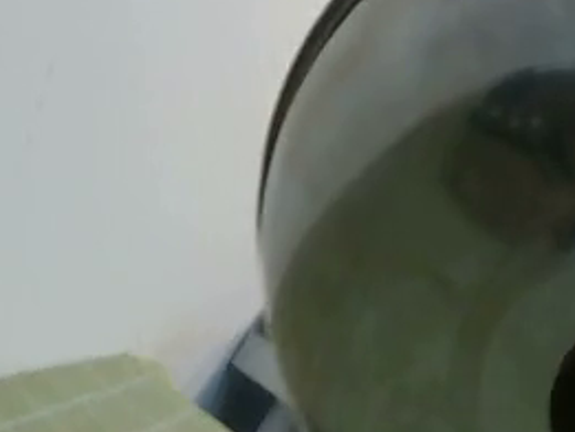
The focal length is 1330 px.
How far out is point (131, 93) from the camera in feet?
2.23

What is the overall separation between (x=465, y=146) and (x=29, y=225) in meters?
0.55

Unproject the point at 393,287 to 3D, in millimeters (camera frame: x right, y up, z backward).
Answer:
(12, -8, -158)

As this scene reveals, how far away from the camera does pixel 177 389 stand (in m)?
0.98

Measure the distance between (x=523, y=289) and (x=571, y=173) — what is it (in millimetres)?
14

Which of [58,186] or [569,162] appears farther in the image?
[58,186]

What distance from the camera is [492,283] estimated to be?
149mm

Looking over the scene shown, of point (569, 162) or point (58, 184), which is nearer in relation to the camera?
point (569, 162)

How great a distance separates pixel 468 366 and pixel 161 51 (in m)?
0.54

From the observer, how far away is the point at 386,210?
15.7cm

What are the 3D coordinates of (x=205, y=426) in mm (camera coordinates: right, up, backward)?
(-59, -154, -967)

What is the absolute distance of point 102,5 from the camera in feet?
2.01

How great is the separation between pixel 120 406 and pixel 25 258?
0.792 feet

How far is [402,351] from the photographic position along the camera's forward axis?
0.521ft

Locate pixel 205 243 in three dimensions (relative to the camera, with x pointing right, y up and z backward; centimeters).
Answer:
(-5.3, -1.8, -86.3)

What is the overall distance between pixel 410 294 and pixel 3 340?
602 millimetres

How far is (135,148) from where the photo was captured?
2.358 ft

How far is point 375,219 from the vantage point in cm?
15.8

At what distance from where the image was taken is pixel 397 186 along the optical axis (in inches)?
6.11
